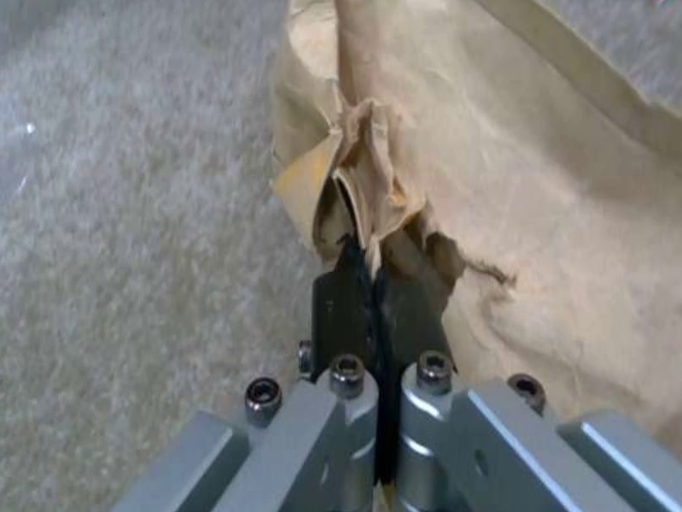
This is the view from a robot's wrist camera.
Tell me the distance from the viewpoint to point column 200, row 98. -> Approx. 23.0 cm.
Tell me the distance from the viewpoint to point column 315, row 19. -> Approx. 15.1 cm.
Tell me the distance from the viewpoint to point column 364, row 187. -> Approx. 13.9 cm.
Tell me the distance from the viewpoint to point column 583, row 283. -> Approx. 14.5 cm.
